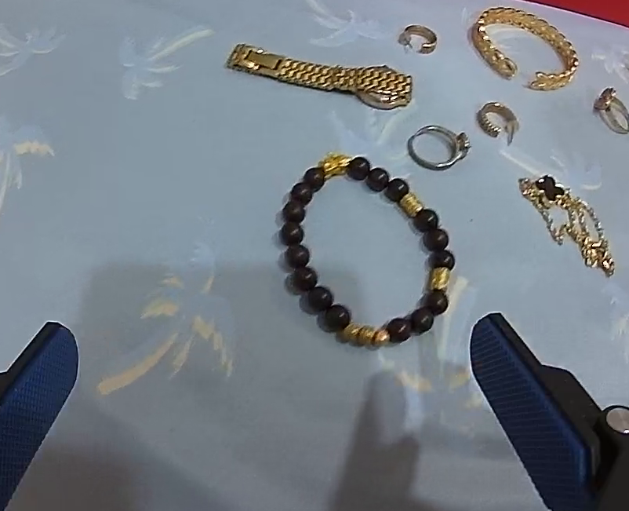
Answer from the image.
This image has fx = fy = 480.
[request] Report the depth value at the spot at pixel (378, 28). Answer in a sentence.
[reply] It's roughly 21.7 cm from the lens.
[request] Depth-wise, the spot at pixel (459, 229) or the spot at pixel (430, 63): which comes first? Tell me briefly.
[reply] The spot at pixel (459, 229), it seems.
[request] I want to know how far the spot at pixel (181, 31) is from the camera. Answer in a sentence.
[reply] That's 20.5 cm.
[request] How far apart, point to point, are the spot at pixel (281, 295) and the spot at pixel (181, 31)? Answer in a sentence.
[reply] I'd say 13.9 cm.
